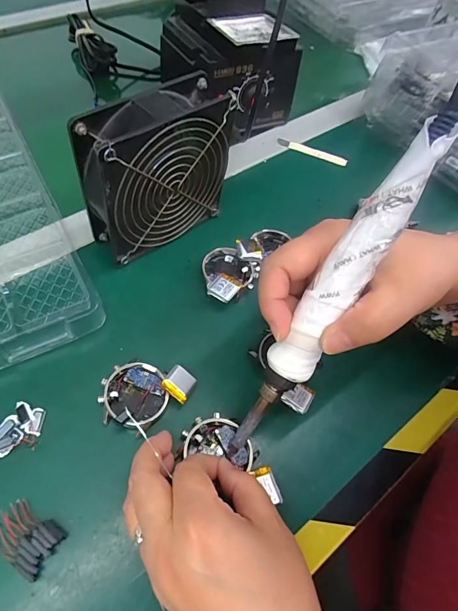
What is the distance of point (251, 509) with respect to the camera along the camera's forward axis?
0.193m

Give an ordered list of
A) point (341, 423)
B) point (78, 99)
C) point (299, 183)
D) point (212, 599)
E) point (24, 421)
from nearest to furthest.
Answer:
point (212, 599) → point (24, 421) → point (341, 423) → point (299, 183) → point (78, 99)

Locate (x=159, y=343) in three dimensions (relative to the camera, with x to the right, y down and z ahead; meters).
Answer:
(-0.059, 0.032, 0.286)

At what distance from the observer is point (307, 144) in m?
0.458

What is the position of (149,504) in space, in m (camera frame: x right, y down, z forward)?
(-0.042, 0.104, 0.179)

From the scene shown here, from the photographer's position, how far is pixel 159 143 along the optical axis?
24.5 cm

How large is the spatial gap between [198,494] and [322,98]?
2.231ft

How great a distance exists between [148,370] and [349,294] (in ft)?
0.497

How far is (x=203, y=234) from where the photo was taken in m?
0.357

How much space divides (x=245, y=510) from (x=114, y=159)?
0.225 meters

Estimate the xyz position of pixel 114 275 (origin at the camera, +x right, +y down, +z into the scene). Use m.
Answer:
(-0.104, -0.026, 0.310)

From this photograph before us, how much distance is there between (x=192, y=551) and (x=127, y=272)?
0.224 m

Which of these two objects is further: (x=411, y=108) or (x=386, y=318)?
(x=411, y=108)

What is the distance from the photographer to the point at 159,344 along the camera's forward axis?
28.5 cm

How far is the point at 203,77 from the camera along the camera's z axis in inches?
11.13

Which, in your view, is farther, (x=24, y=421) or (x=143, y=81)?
(x=143, y=81)

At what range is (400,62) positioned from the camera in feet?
1.496

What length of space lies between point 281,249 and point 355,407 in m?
0.155

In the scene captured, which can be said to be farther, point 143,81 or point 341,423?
point 143,81

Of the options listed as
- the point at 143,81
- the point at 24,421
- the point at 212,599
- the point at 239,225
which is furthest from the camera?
the point at 143,81

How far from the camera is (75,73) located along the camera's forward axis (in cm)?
55.1

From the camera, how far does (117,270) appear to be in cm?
31.3

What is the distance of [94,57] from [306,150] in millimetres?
315
